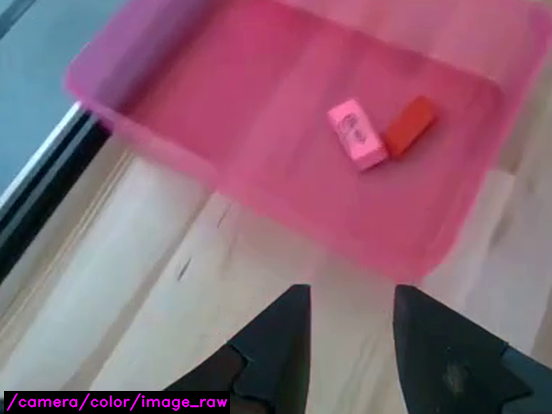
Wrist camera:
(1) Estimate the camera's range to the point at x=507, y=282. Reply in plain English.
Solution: The photo places the point at x=507, y=282 at a depth of 275 mm.
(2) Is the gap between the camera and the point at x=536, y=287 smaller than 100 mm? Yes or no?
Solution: no
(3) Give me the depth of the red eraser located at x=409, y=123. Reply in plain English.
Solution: In this image, the depth of the red eraser located at x=409, y=123 is roughly 321 mm.
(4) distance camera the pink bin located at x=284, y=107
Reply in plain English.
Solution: The pink bin located at x=284, y=107 sits 351 mm from the camera.
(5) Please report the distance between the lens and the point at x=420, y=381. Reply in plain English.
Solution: The estimated depth of the point at x=420, y=381 from the camera is 83 mm.
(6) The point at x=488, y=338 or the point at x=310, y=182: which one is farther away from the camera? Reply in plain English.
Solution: Of the point at x=488, y=338 and the point at x=310, y=182, the more distant from the viewpoint is the point at x=310, y=182.
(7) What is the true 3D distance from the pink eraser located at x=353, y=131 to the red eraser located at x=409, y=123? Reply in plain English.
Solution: From the pink eraser located at x=353, y=131 to the red eraser located at x=409, y=123 it is 40 mm.
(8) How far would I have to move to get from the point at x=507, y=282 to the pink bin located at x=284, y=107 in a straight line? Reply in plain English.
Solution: The distance of the point at x=507, y=282 from the pink bin located at x=284, y=107 is about 195 mm.
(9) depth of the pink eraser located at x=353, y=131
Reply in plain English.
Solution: The distance from the camera to the pink eraser located at x=353, y=131 comes out to 324 mm.
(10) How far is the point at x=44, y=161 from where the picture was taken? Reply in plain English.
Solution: The z-distance from the camera to the point at x=44, y=161 is 346 mm.
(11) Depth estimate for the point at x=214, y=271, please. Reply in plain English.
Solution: From where the picture was taken, the point at x=214, y=271 is about 308 mm away.
